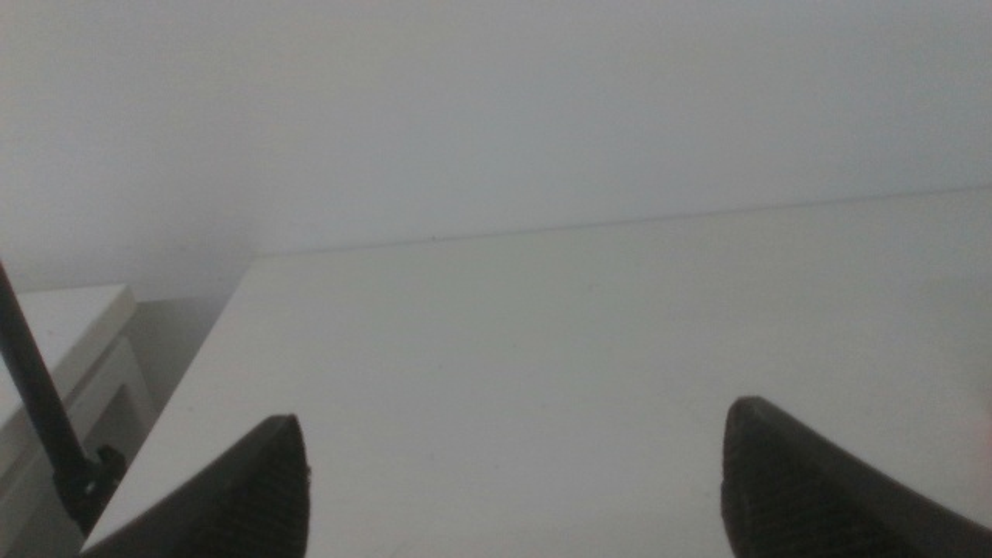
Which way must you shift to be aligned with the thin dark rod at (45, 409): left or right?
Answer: left
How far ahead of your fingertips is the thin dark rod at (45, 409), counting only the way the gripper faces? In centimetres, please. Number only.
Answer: 25.8
